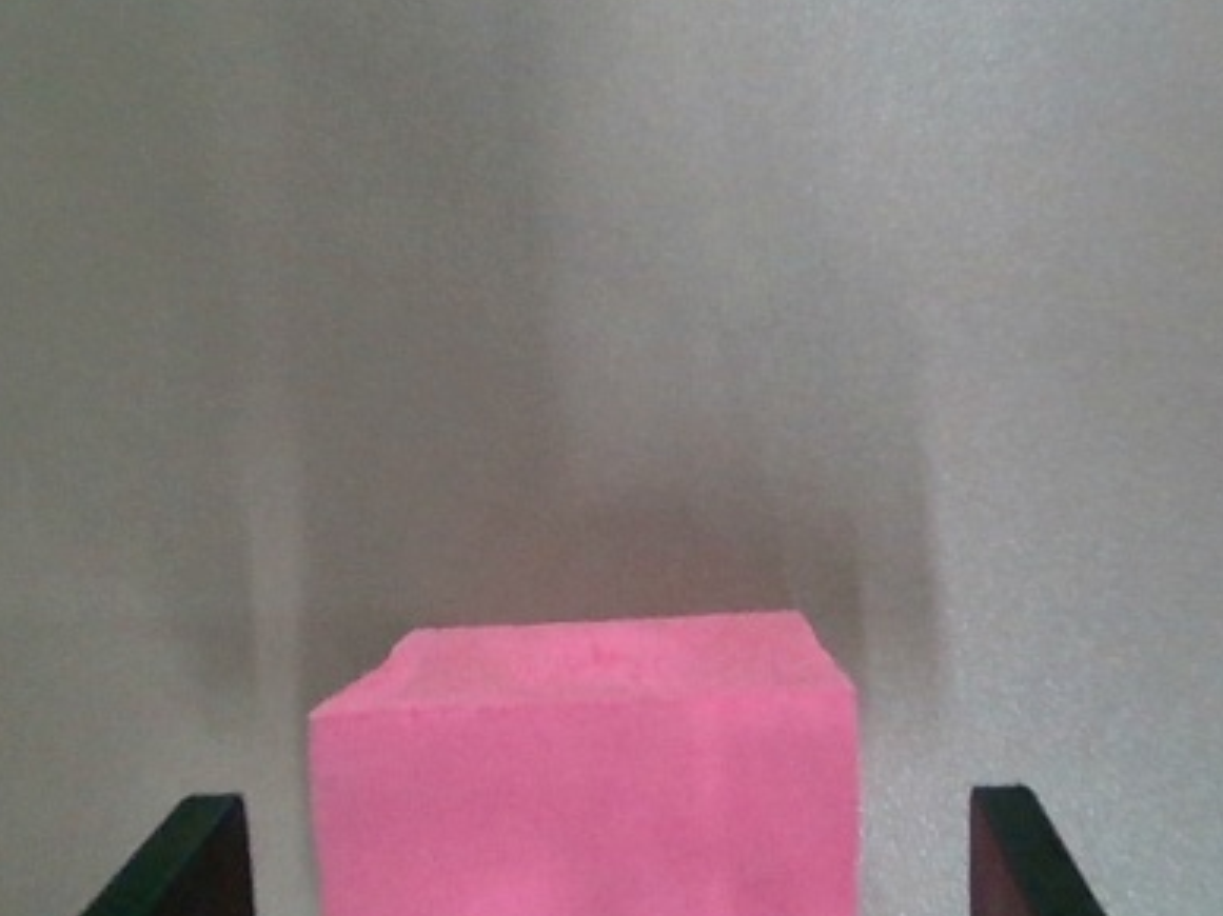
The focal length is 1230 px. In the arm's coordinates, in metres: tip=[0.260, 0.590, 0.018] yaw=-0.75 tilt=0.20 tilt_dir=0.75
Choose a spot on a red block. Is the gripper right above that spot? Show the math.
Red block: at (583, 860)
Going straight down, the gripper lands at: (612, 806)
Error right in the image ≈ -0.001 m
Error up in the image ≈ 0.004 m
Image right, in the arm's axes = (cos(yaw), sin(yaw)) = (cos(-0.75), sin(-0.75)) = (0.732, -0.682)
Image up, in the arm's axes = (-sin(yaw), cos(yaw)) = (0.682, 0.732)
Move = error right × image right + error up × image up = -0.001 × (0.732, -0.682) + 0.004 × (0.682, 0.732) = (0.002, 0.004) m
Target = tip + move = (0.260, 0.590) + (0.002, 0.004) = (0.262, 0.594) m
Distance to move = √(0.002² + 0.004²) = 0.004 m
Lined up (within 0.02 m)? 0.004 < 0.02, so yes
